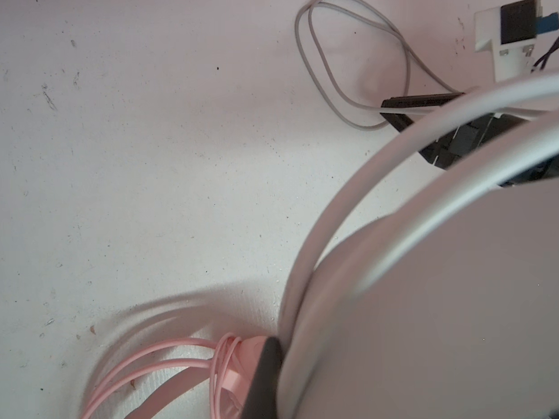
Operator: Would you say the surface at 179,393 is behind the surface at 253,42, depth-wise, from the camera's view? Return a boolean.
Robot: False
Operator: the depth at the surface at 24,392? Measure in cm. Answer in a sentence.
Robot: The camera sees the surface at 24,392 at a depth of 28 cm.
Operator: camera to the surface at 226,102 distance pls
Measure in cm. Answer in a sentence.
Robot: The camera is separated from the surface at 226,102 by 31 cm.
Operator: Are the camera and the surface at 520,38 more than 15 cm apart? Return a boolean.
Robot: True
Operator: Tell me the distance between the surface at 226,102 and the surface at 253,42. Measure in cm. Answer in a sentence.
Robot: In the real scene, the surface at 226,102 and the surface at 253,42 are separated by 7 cm, point to point.
